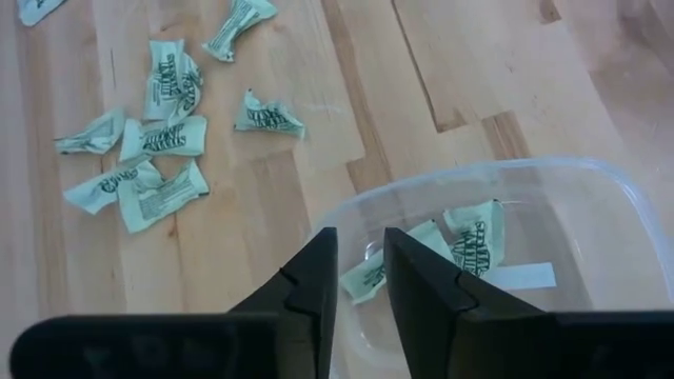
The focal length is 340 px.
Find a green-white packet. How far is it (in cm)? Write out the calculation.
Location: (149, 204)
Edge pixels: (121, 210), (202, 178)
Size in the image = sqrt((202 - 121)**2 + (210 - 178)**2) = 87 px
Physical size ~ 5.8 cm
Depth = focal length * physical size / size in the image = 340 * 5.8 / 87 = 22.7 cm
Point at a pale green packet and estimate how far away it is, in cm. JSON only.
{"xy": [155, 138], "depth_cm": 23.4}
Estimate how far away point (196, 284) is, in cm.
21.3
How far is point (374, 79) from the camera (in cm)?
21.4
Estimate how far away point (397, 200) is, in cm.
19.8
